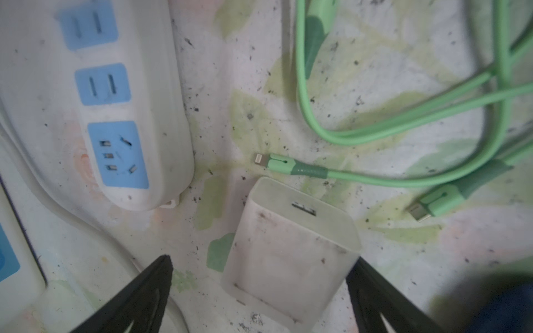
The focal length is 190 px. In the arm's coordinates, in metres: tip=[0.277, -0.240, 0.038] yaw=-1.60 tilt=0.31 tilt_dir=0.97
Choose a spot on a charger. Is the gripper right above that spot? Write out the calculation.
Charger: pixel (288, 250)
Going straight down, the gripper lands at: (261, 266)
Gap right in the image ≈ 0.014 m
Gap up in the image ≈ 0.016 m
Image right, in the arm's axes = (cos(yaw), sin(yaw)) = (cos(-1.60), sin(-1.60)) = (-0.029, -1.000)
Image up, in the arm's axes = (-sin(yaw), cos(yaw)) = (1.000, -0.029)
Move = gap right × image right + gap up × image up = 0.014 × (-0.029, -1.000) + 0.016 × (1.000, -0.029) = (0.016, -0.014) m
New position = tip + move = (0.277, -0.240) + (0.016, -0.014) = (0.293, -0.254) m
Distance to move = √(0.016² + (-0.014)²) = 0.021 m
Lined up (within 0.02 m)? 0.021 ≥ 0.02, so no
